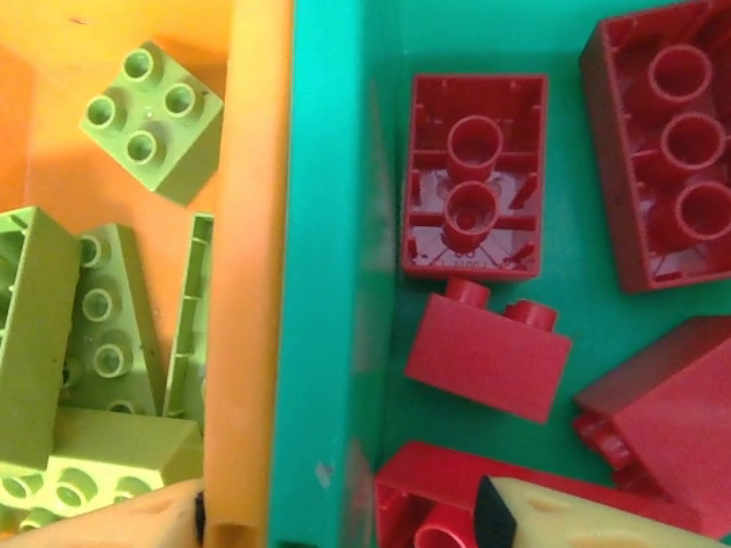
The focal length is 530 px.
Q1. With respect to the square lime brick located at (155, 120), does a leftward slide of the gripper in the camera image move it toward it or away from it?
A1. Toward it.

Q2. To slide the square lime brick located at (155, 120) to the nearest side edge of the photo, which way should it move, right or left?
A2. Left.

